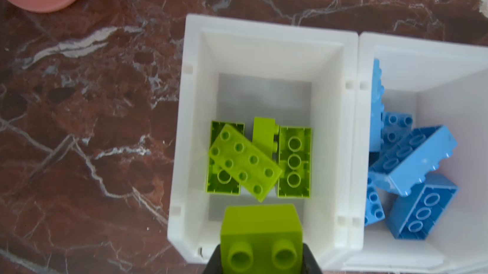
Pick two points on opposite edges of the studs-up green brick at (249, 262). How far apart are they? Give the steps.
Real span: about 3.1 cm
Edge pixels: (221, 262), (302, 262)
Apparent span = 302 - 221 = 81 px
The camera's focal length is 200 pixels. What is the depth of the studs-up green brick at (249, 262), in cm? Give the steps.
Depth = focal length * real span / apparent span = 200 * 3.1 / 81 = 7.7 cm
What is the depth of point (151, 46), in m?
0.21
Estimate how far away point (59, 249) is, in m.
0.20
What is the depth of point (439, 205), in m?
0.18
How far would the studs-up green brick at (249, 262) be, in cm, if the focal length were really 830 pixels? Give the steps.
Depth = focal length * real span / apparent span = 830 * 3.1 / 81 = 31.8 cm
